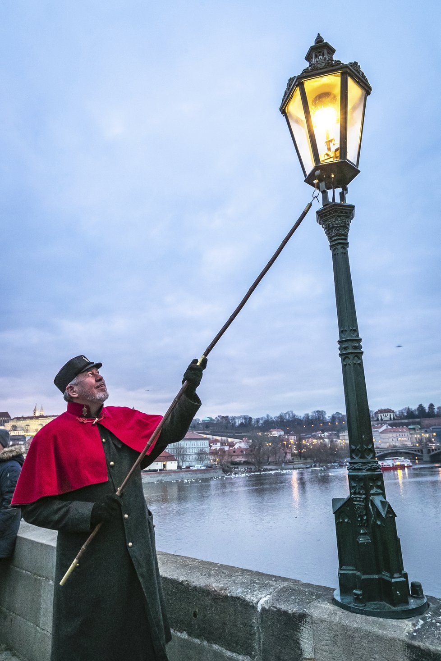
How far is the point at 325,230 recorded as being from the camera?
8.16 feet

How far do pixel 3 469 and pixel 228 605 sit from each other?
2339 mm

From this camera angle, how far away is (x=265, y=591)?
2279 millimetres

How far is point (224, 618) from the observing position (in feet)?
7.66

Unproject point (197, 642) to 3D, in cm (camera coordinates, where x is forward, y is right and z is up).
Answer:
(245, -12, -164)

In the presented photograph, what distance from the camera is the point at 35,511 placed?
6.91ft

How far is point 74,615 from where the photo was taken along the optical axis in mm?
1999

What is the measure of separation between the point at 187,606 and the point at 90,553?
0.79 m

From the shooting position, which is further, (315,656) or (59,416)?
(59,416)

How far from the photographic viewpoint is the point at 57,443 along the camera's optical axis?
2199 mm

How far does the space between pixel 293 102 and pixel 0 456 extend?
11.2 feet

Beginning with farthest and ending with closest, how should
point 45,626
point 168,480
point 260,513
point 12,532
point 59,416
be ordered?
point 168,480 → point 260,513 → point 12,532 → point 45,626 → point 59,416

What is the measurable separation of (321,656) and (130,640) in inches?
31.9

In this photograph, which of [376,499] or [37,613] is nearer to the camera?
[376,499]

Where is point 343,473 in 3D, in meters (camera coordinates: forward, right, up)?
(72.94, 19.17, -22.37)

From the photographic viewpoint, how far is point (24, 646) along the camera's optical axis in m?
3.39

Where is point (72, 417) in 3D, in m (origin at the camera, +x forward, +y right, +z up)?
(2.35, -0.74, -0.43)

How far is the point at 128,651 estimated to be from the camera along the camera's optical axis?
2023 mm

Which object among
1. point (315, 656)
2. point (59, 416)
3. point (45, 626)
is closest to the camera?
point (315, 656)

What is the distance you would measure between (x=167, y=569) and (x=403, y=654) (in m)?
1.54

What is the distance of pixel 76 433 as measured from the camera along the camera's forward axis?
2252 millimetres

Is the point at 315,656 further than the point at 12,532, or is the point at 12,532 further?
the point at 12,532

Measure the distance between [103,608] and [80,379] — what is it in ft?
3.45
